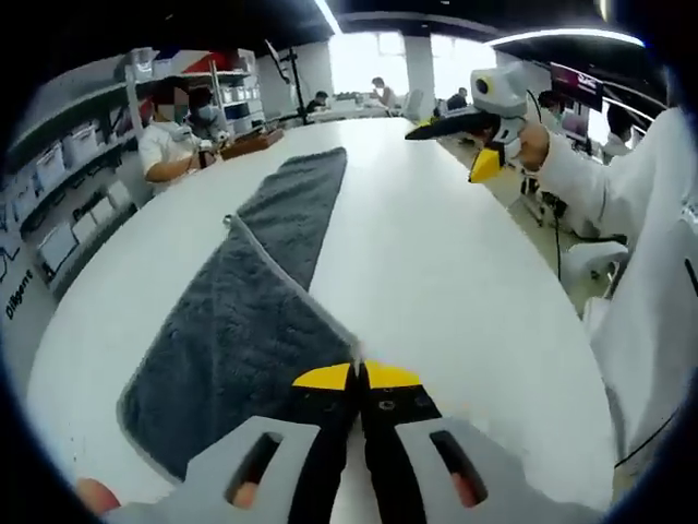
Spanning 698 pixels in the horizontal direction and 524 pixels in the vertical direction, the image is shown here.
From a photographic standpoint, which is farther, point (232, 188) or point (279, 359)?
point (232, 188)

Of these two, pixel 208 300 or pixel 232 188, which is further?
pixel 232 188

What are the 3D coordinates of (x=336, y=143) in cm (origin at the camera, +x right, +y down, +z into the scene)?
(-6.4, -43.6, 77.3)

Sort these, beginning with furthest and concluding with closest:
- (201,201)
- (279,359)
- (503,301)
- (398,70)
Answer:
(398,70), (201,201), (503,301), (279,359)

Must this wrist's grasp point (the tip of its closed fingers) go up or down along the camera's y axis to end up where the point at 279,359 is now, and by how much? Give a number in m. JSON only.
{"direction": "down", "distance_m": 0.028}

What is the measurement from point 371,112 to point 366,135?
2.29 metres

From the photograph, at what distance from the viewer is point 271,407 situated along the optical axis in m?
0.14

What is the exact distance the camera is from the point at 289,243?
0.935ft

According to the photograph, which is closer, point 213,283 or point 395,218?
point 213,283

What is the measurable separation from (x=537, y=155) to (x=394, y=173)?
0.31m

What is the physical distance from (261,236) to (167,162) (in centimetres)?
109.5

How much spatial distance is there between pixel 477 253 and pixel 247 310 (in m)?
0.27

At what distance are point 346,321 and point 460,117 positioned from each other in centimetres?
31.8

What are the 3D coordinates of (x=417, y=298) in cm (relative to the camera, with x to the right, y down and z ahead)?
(6.0, 3.5, 21.3)

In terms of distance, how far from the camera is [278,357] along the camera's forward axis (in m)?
0.17

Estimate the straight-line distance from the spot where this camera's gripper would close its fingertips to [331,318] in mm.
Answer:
78

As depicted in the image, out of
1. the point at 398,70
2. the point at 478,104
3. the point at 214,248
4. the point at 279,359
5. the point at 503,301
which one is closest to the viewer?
the point at 279,359

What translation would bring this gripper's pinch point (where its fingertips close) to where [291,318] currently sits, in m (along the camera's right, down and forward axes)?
(-0.053, 0.000, 0.074)

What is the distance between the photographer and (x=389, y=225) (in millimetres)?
312

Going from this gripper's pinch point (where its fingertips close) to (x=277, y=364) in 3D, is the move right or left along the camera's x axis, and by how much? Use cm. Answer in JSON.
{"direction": "left", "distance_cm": 5.8}

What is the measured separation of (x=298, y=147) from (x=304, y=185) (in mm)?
502

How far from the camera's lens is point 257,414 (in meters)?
0.13

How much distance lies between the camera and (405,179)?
17.17 inches

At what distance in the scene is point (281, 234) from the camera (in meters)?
0.30

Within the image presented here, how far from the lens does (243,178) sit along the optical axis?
1.911ft

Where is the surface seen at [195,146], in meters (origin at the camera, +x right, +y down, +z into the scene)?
(-0.916, -0.666, 0.984)

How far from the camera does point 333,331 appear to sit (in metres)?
0.19
